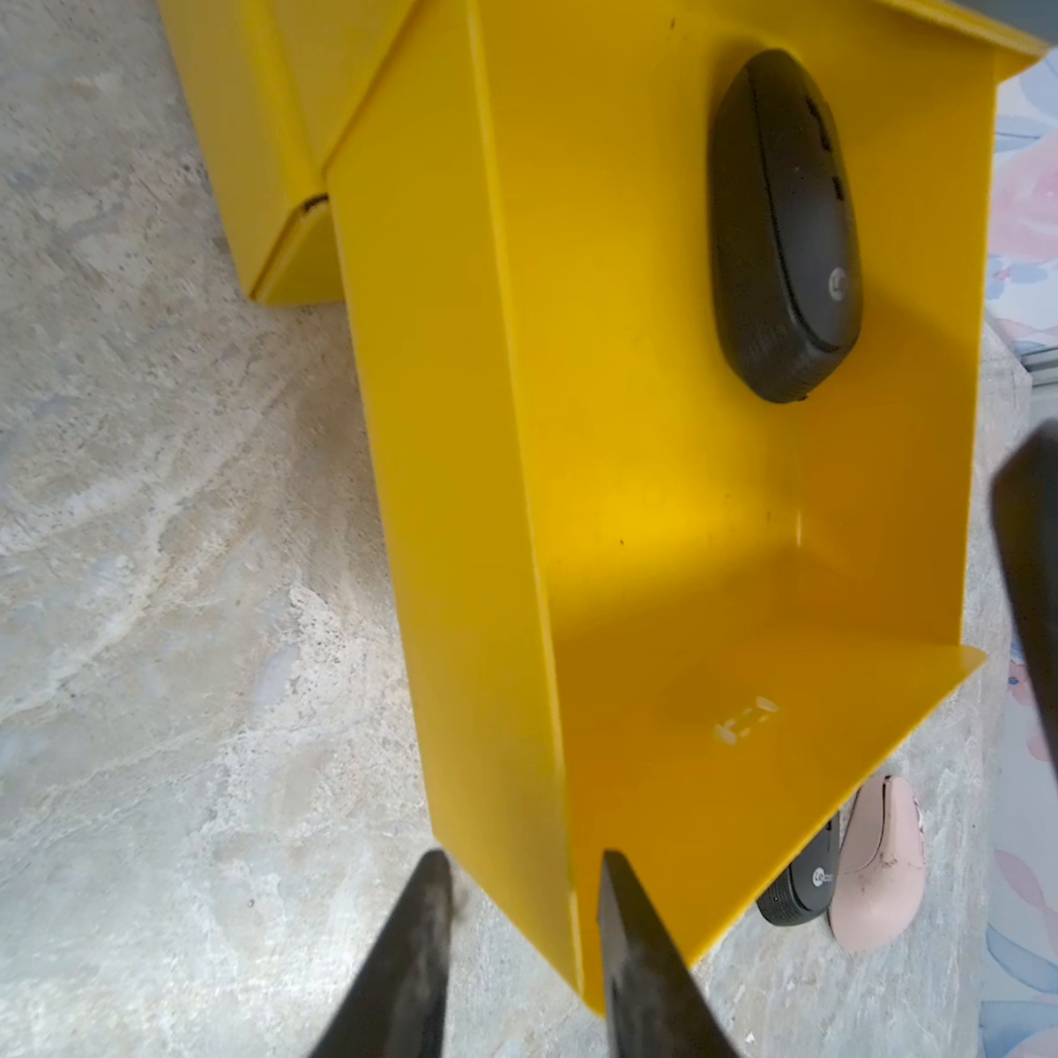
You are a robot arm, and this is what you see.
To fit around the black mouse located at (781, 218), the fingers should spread 1.8 in.
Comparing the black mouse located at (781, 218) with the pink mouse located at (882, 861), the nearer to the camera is the black mouse.
